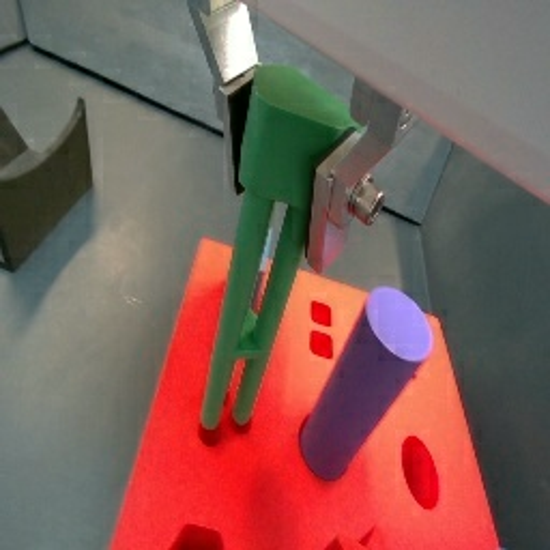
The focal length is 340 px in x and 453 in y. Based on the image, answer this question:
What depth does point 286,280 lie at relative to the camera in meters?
0.154

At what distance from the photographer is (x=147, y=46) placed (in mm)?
498

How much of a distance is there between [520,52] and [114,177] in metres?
0.409

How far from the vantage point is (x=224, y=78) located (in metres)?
0.127

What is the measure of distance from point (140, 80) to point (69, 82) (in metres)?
0.098

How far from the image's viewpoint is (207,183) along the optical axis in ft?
1.406

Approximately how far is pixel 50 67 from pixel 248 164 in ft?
1.708

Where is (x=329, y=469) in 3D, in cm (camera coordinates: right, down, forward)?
(3.7, 8.8, 20.0)

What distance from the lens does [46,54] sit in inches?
19.91

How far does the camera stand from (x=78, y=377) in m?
0.256

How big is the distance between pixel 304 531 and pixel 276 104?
0.172m

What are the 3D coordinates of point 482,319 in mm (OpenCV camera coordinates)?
(212, 33, 330)

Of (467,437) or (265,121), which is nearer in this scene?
(265,121)

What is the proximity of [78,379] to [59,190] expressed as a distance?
0.496ft

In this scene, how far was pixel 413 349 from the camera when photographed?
0.145m

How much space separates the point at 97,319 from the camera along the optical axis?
0.944ft

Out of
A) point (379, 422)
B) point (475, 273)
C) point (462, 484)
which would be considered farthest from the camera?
point (475, 273)

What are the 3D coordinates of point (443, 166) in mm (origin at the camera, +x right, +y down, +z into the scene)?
(261, -122, 497)

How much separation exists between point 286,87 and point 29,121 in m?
0.426

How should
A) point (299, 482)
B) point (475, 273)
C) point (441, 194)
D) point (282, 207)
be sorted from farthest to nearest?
point (441, 194)
point (282, 207)
point (475, 273)
point (299, 482)

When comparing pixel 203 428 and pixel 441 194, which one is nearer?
pixel 203 428

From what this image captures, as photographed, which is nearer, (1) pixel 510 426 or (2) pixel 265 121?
(2) pixel 265 121

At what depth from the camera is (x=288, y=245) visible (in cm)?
14.4
